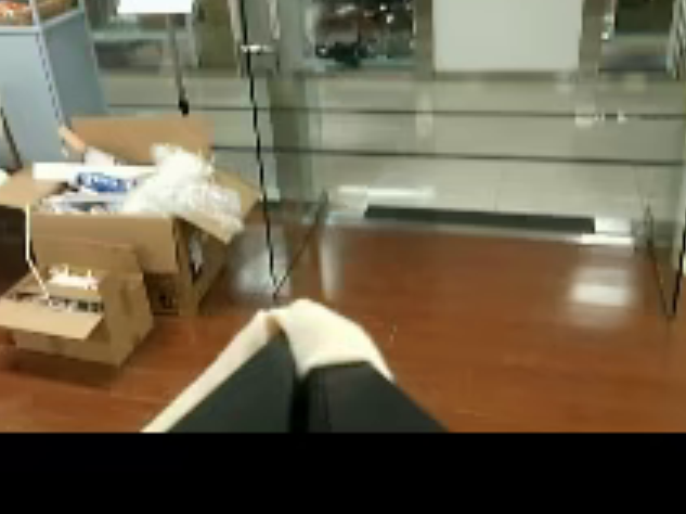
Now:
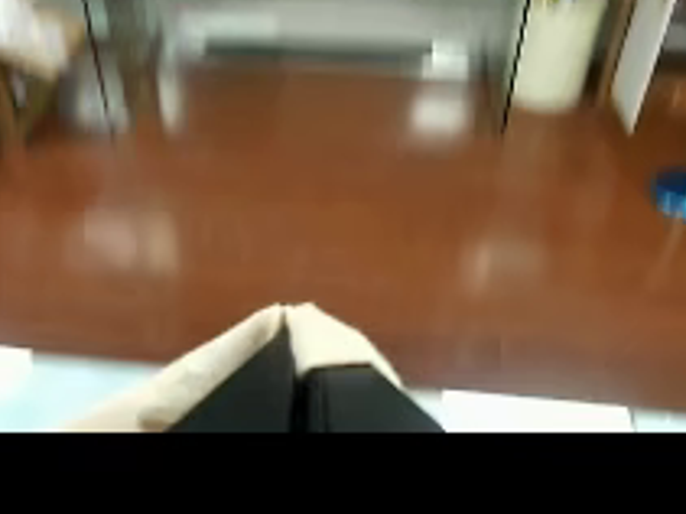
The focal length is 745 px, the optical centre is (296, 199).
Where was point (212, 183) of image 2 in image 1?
hidden
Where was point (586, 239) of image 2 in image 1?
out of view
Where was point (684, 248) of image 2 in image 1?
out of view
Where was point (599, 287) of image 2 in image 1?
out of view
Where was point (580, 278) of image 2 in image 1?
out of view
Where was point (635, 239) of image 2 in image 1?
out of view
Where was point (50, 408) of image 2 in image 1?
out of view
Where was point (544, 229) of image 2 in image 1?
out of view
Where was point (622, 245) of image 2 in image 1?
out of view
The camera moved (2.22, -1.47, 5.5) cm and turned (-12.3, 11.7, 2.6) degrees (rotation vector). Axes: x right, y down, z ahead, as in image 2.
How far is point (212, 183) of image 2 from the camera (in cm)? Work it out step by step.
In image 1: hidden, so can't triangulate
Estimated depth ≈ 103.3 cm
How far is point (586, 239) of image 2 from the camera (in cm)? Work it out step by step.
In image 1: out of view, so can't triangulate
Estimated depth ≈ 94.1 cm
